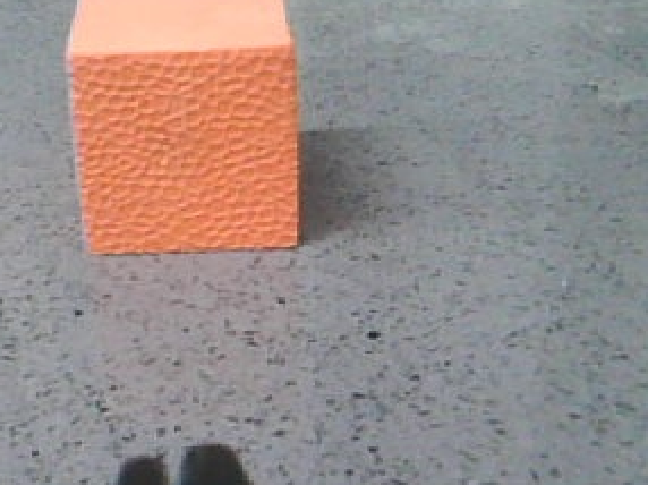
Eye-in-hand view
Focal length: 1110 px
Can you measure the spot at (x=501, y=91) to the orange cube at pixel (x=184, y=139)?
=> Approx. 0.158 m
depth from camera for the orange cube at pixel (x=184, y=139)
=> Approx. 0.290 m
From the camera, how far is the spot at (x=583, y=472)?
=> Approx. 0.234 m
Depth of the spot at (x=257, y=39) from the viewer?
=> Approx. 0.284 m
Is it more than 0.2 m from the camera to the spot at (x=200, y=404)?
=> Yes
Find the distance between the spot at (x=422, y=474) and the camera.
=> Approx. 0.232 m
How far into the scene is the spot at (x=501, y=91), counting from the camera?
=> Approx. 0.410 m
